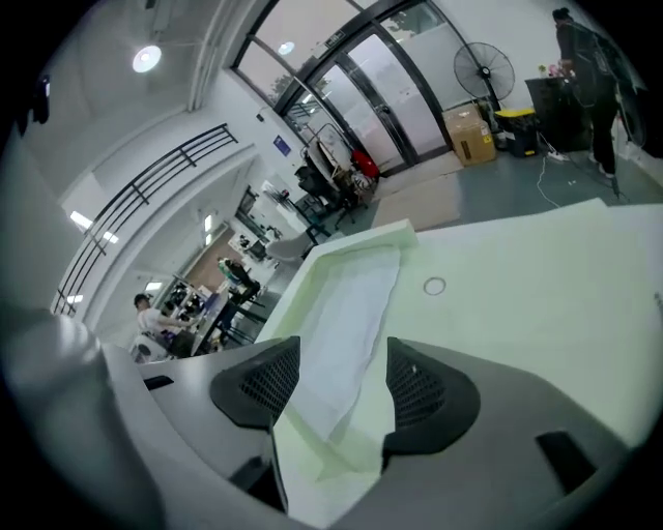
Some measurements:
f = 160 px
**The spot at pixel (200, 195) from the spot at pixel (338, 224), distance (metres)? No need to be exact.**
about 2.9 meters

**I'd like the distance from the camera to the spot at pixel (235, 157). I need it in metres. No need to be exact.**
about 2.8 meters

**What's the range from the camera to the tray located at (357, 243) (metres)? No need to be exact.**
about 0.3 meters

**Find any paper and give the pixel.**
(352, 312)

